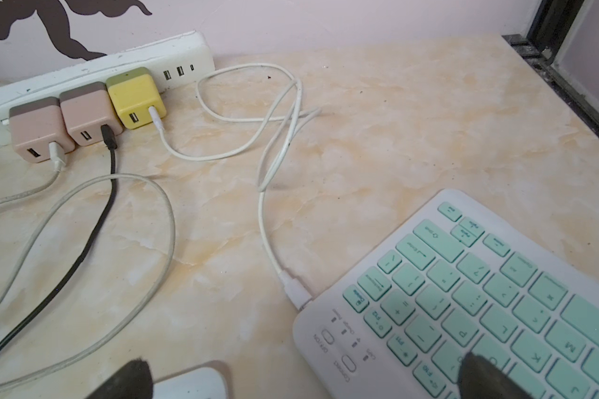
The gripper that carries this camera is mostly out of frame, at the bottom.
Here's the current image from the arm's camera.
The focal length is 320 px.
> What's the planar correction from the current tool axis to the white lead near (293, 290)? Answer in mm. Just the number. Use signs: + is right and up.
[-8, -48]
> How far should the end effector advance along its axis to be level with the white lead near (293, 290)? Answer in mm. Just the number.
90
